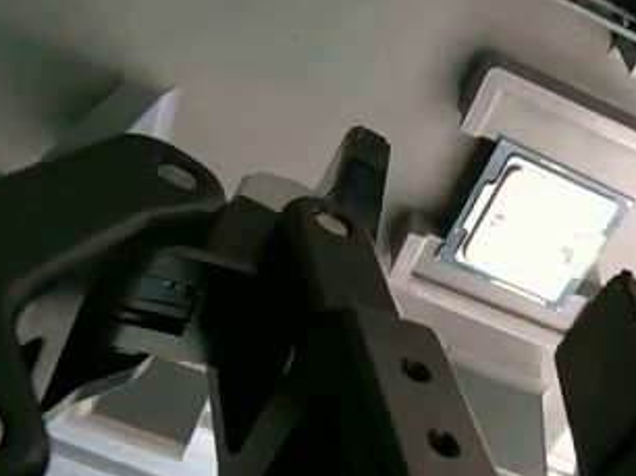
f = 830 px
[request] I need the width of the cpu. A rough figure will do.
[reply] 37 mm
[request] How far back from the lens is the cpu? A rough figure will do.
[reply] 207 mm
